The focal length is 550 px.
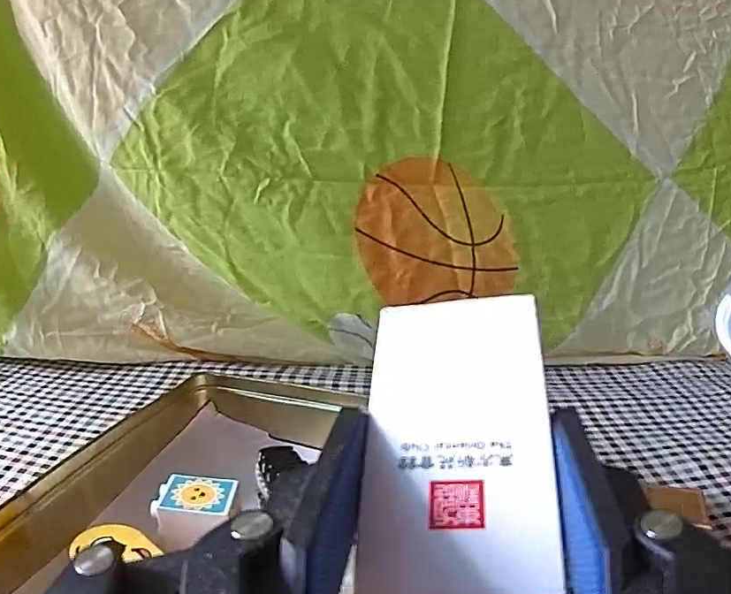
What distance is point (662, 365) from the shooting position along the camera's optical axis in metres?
0.531

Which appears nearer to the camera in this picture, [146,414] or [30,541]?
[30,541]

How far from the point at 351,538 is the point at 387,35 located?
0.444 m

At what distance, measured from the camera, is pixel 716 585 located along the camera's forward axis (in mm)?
56

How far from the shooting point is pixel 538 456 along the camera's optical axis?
0.102 meters

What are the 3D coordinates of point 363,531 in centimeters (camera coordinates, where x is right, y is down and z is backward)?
(-0.2, 4.7, -10.1)

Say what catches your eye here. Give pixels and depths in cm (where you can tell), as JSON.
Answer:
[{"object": "sun block", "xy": [195, 494], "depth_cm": 25.3}, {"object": "dark clip", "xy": [283, 469]}, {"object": "gold metal tray", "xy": [57, 511], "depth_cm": 23.2}, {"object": "white carton", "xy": [458, 460], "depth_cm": 10.6}, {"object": "yellow face toy", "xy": [126, 538]}]

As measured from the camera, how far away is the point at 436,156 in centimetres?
47.0

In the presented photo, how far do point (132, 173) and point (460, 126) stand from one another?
306 mm

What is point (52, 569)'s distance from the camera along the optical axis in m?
0.213

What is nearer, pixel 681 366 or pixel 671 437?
pixel 671 437

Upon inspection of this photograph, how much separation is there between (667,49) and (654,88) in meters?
0.052

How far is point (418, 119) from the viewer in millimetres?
461

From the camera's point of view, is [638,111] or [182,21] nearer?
[182,21]

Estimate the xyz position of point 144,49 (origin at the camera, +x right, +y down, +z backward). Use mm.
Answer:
(-208, -219, -425)

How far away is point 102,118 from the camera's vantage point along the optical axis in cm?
44.3

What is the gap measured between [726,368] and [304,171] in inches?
19.89

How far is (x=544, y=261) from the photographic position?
49.9 cm
